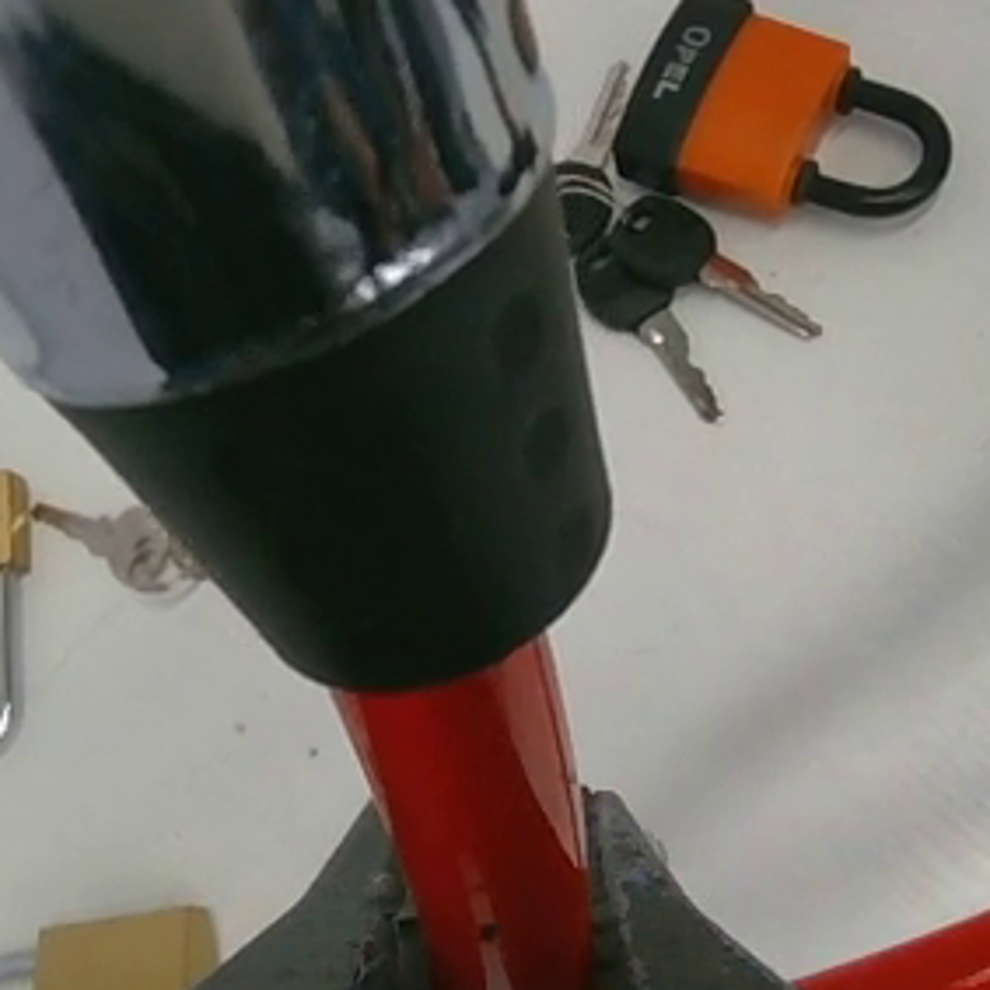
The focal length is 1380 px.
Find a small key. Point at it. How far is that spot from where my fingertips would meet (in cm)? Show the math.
Where the fingertips would meet: at (516, 824), depth ~ 14.9 cm
Small key: at (666, 243), depth ~ 31.9 cm
Forward = object depth - fingertip depth = 31.9 - 14.9 = 17.0 cm
Right of the fingertips ~ 3.5 cm
Down from the fingertips ~ -11.5 cm
Total distance = sqrt(forward**2 + right**2 + down**2) = sqrt(17.0**2 + 3.5**2 + (-11.5)**2) = 20.8 cm
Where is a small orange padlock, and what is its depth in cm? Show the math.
Position in the image: (736, 99)
Opposite edges: (641, 75), (947, 177)
Span in pixels = sqrt((947 - 641)**2 + (177 - 75)**2) = 323 px
Actual span ~ 7.3 cm
Distance = focal length * actual span / span in pixels = 1380 * 7.3 / 323 = 31.2 cm
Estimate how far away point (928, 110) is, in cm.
30.9
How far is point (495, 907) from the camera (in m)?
0.097
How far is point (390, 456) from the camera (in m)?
0.067
